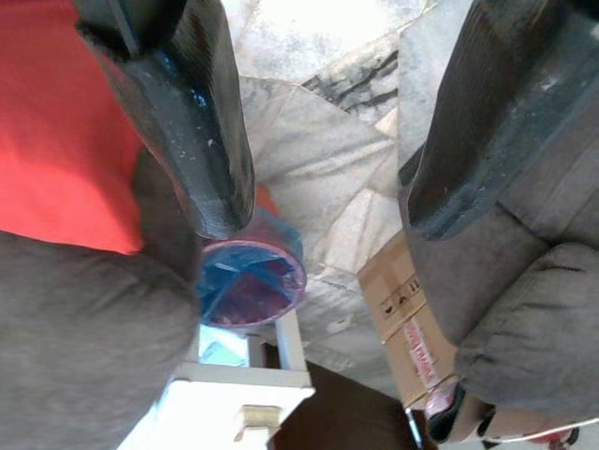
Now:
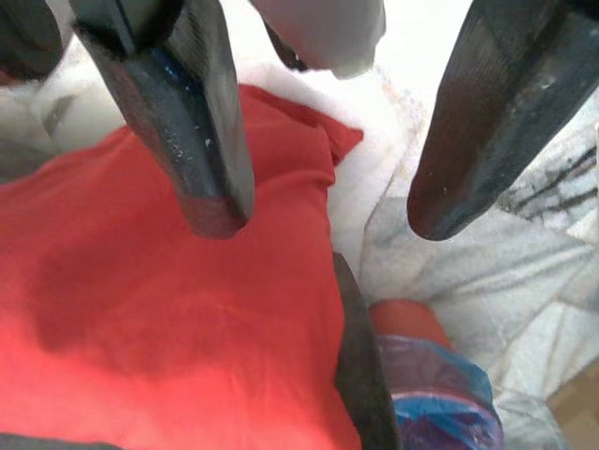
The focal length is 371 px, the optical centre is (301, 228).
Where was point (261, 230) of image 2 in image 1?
[59, 36]
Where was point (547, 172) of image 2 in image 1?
[361, 69]
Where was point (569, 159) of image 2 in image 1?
[378, 59]
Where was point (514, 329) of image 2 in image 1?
[335, 212]
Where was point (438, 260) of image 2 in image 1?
[273, 143]
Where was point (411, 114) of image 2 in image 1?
out of view
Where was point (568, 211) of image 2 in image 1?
[376, 107]
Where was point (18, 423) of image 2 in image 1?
out of view
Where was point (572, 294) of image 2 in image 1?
[377, 182]
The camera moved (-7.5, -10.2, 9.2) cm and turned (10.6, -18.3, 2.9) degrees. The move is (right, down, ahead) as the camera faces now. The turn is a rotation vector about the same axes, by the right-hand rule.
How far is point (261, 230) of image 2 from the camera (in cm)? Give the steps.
Match in image 1: (59, 36)
Lens distortion: small
Without the rotation = (59, 36) rotated by (-10.6, 18.3, -2.9) degrees = (207, 142)
Shift in y = 142 − 230 = -88 px
Pixels from centre = 142 − 228 = -86 px
Depth = (focal length × move down − pixels from centre × move ahead) / shift = (371 × (-10.2) − (-86) × 9.2) / (-88) = (-3784.2 − (-791.2)) / (-88) = -2993 / (-88) = 34.0 cm
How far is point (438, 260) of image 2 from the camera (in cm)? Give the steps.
Match in image 1: (273, 143)
Lens distortion: small
Without the rotation = (273, 143) rotated by (-10.6, 18.3, -2.9) degrees = (390, 211)
Shift in y = 211 − 260 = -49 px
Pixels from centre = 211 − 228 = -17 px
Depth = (focal length × move down − pixels from centre × move ahead) / shift = (371 × (-10.2) − (-17) × 9.2) / (-49) = (-3784.2 − (-156.4)) / (-49) = -3627.8 / (-49) = 74.0 cm
